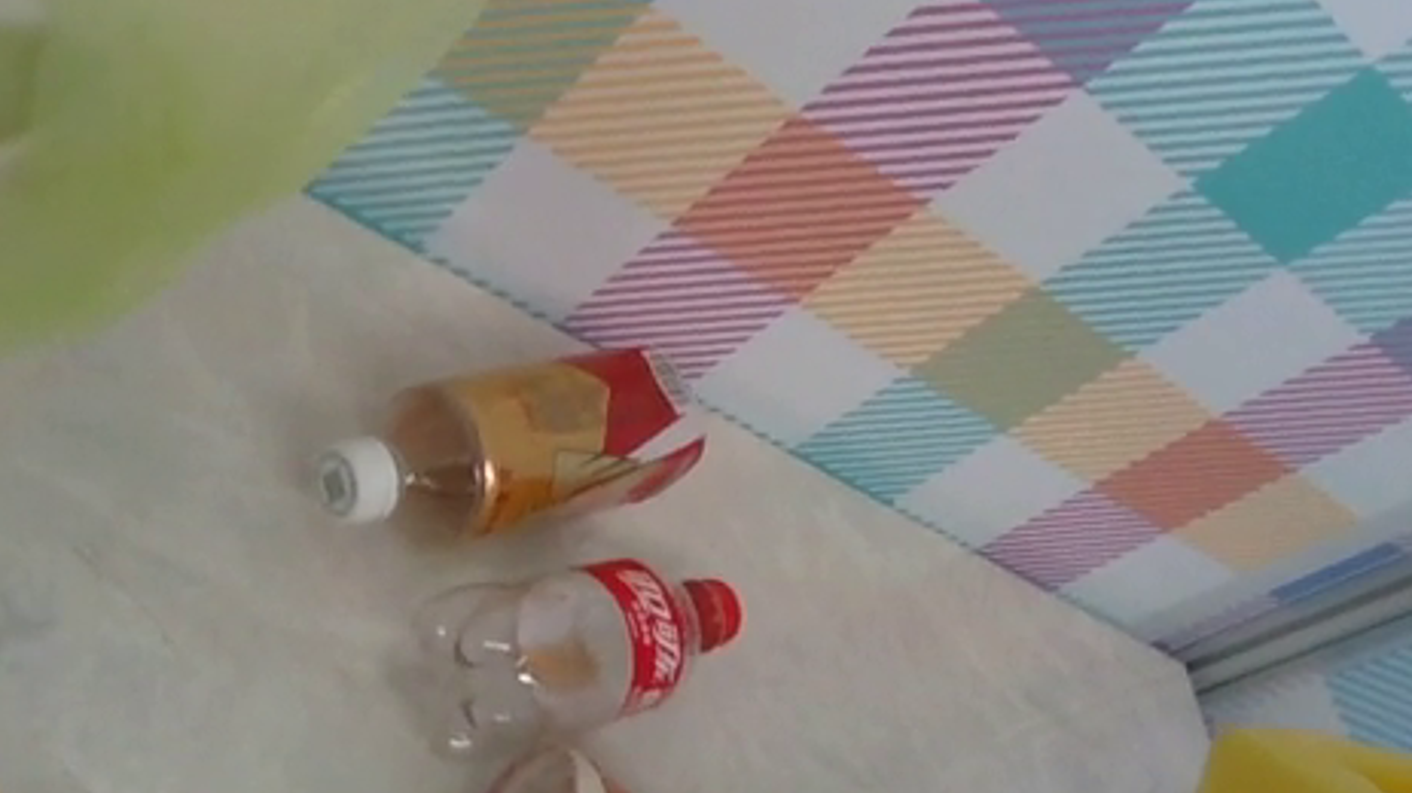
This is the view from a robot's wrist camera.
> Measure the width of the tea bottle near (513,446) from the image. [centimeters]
6.2
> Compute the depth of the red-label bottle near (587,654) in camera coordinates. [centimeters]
44.1
